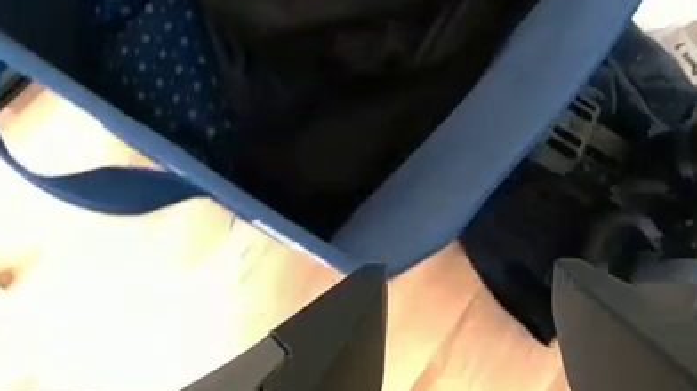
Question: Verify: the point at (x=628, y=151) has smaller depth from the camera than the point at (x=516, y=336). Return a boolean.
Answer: true

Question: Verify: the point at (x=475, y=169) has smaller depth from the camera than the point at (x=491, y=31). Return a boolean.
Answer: true

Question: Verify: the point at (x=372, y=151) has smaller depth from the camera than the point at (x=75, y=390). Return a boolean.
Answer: true

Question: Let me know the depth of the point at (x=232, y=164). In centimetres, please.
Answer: Somewhere near 37.0 cm.

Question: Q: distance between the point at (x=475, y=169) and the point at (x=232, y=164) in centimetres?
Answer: Just about 19.5 cm.

